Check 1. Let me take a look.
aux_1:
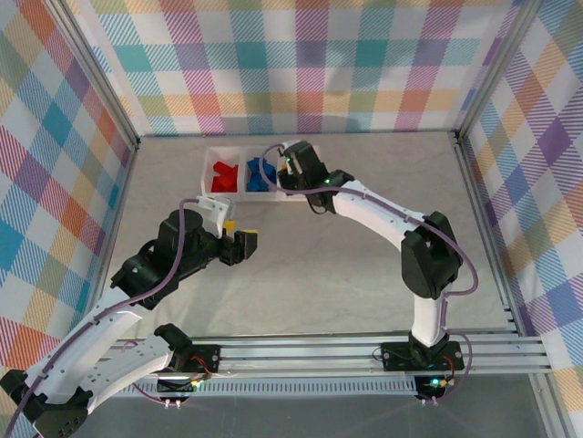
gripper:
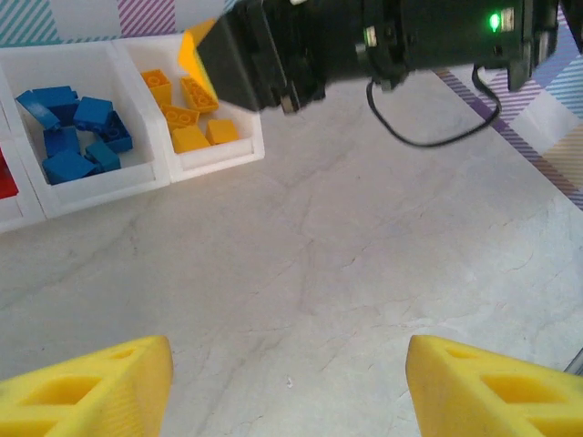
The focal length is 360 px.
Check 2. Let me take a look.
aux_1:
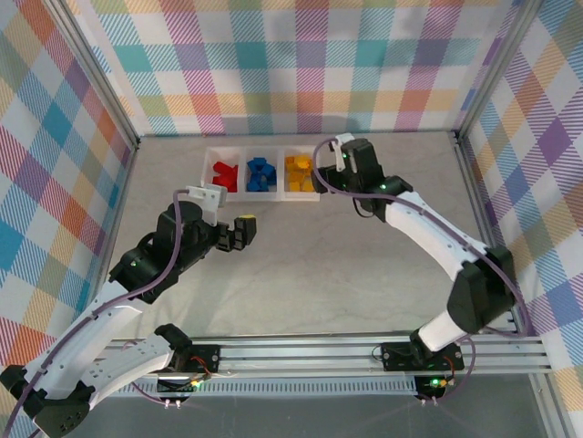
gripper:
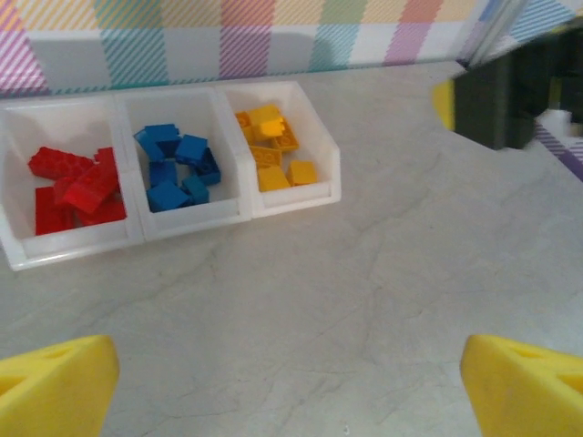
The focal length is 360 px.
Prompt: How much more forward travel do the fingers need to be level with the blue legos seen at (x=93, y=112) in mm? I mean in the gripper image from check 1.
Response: 338 mm

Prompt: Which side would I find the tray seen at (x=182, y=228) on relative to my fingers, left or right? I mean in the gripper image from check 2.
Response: left

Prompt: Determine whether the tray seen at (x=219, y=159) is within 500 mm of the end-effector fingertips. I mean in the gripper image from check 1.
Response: yes

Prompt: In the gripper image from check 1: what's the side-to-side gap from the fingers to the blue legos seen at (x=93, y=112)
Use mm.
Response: 214 mm left

